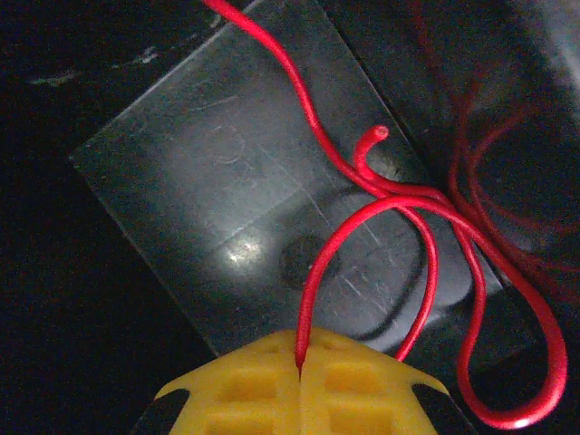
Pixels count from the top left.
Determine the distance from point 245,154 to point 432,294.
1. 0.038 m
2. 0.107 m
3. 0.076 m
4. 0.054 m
3
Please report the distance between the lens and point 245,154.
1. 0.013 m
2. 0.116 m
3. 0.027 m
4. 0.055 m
2
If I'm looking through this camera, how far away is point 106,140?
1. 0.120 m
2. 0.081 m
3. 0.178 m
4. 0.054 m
1
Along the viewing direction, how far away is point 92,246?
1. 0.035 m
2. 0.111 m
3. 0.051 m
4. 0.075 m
2
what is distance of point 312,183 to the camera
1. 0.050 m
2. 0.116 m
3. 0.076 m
2
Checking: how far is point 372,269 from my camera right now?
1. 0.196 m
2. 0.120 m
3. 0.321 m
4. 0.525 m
2
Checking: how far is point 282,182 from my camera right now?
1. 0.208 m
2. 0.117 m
2
